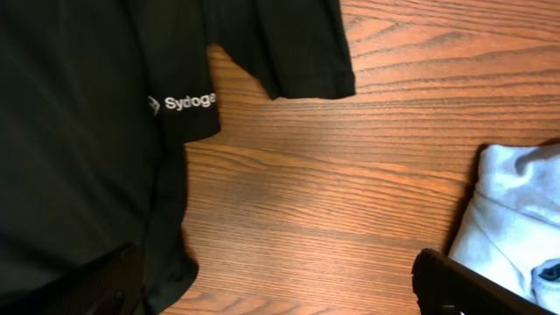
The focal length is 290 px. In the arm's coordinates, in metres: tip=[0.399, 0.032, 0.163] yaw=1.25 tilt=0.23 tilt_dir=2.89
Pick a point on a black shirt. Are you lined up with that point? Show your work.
Black shirt: at (108, 94)
Going straight down, the gripper lands at: (282, 153)
Gap right in the image: about -0.131 m
Gap up in the image: about 0.051 m
Image right, in the arm's axes = (cos(yaw), sin(yaw)) = (cos(1.25), sin(1.25)) = (0.315, 0.949)
Image up, in the arm's axes = (-sin(yaw), cos(yaw)) = (-0.949, 0.315)
Move = gap right * image right + gap up * image up = -0.131 * (0.315, 0.949) + 0.051 * (-0.949, 0.315) = (-0.090, -0.108) m
Goal = tip + move = (0.399, 0.032) + (-0.090, -0.108) = (0.309, -0.076) m
Length of the move = sqrt((-0.090)^2 + (-0.108)^2) = 0.141 m
Lined up (within 0.02 m)? 0.141 >= 0.02, so no
